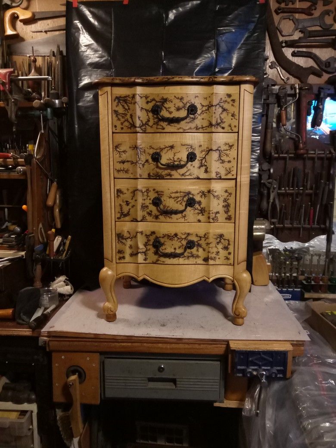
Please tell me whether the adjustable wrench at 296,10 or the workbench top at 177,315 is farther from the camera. adjustable wrench
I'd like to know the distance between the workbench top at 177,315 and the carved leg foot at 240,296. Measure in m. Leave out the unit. 0.21
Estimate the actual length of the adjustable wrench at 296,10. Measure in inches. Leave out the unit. 6
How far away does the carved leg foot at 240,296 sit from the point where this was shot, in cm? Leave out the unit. 124
